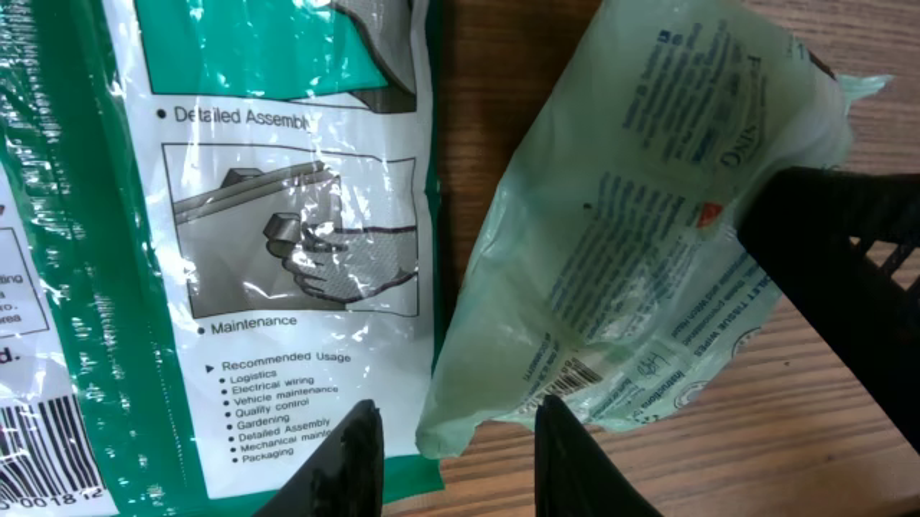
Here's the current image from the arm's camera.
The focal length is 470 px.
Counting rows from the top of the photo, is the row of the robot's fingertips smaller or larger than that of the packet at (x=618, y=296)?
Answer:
larger
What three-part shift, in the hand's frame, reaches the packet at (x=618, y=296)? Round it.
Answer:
3cm right, 2cm up, 1cm forward
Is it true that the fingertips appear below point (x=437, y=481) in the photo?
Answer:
no
